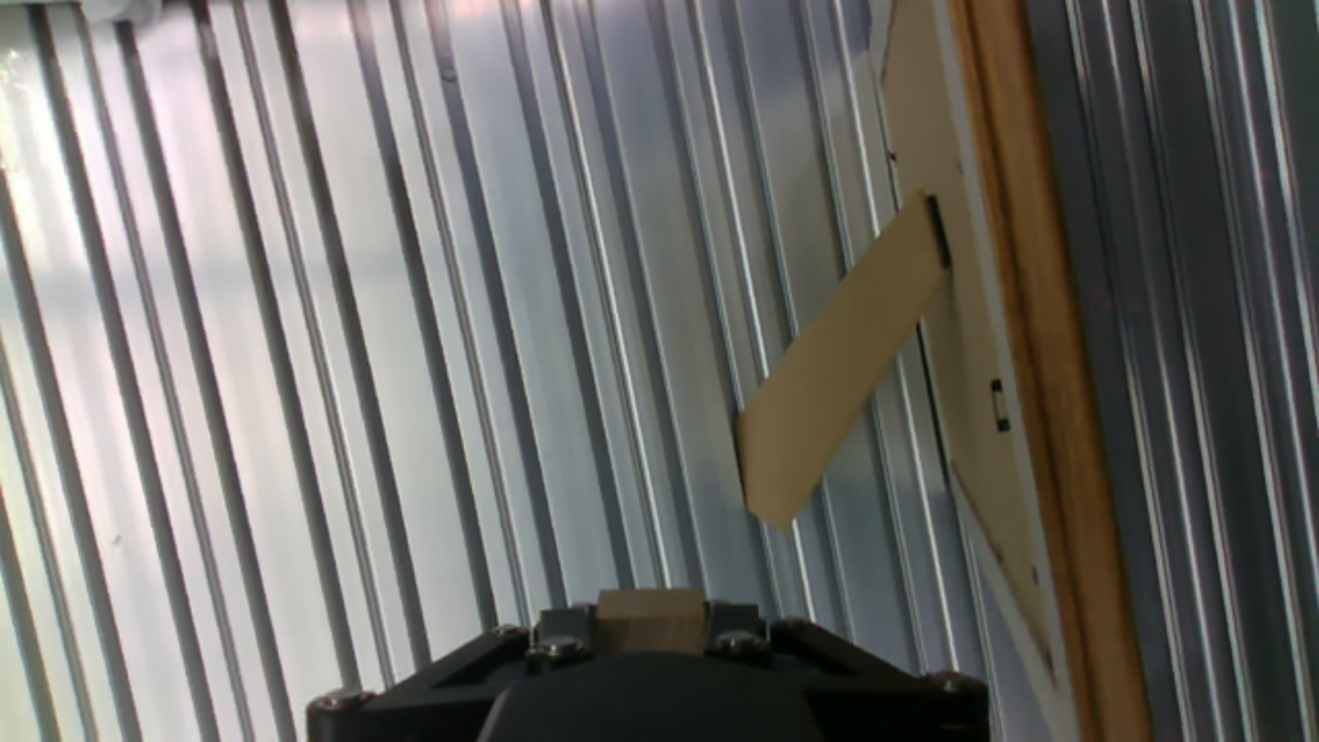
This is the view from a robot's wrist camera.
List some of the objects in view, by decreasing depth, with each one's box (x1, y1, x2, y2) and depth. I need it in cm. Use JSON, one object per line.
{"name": "tan wooden plank", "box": [736, 196, 946, 530], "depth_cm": 46.7}
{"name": "tan wooden plank", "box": [950, 0, 1152, 742], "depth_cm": 21.1}

